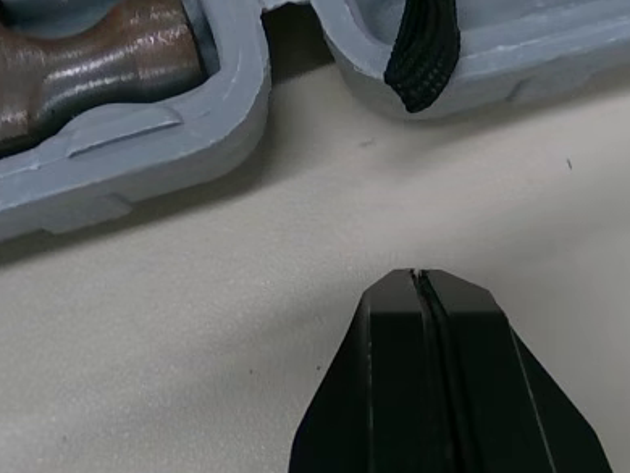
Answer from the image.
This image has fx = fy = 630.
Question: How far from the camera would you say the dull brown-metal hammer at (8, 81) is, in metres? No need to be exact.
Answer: The distance between the lens and the dull brown-metal hammer at (8, 81) is 0.09m.

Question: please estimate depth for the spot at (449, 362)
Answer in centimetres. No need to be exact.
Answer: Measured from the camera, the spot at (449, 362) is 7cm away.

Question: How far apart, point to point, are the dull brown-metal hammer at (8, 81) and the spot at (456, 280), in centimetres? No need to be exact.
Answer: The distance from the dull brown-metal hammer at (8, 81) to the spot at (456, 280) is 7cm.

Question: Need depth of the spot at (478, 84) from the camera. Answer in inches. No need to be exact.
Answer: Along the camera's viewing axis, the spot at (478, 84) is 3in out.

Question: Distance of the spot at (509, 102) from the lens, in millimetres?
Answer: The distance between the lens and the spot at (509, 102) is 103mm.

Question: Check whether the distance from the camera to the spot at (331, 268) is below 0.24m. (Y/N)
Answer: Y

